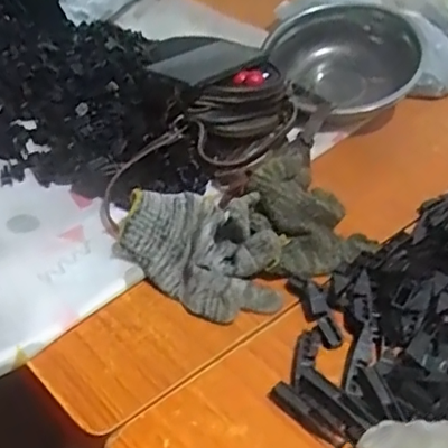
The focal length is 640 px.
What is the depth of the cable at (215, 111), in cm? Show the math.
Edges: (100, 204), (295, 105)
Physical size ≈ 23.6 cm
Apparent size = √((295 - 100)² + (204 - 105)²) = 219 px
Distance = focal length × physical size / apparent size = 640 × 23.6 / 219 = 69.0 cm
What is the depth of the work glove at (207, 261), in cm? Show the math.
Edges: (122, 219), (281, 307)
Physical size ≈ 16.6 cm
Apparent size = √((281 - 122)² + (307 - 219)²) = 182 px
Distance = focal length × physical size / apparent size = 640 × 16.6 / 182 = 58.4 cm
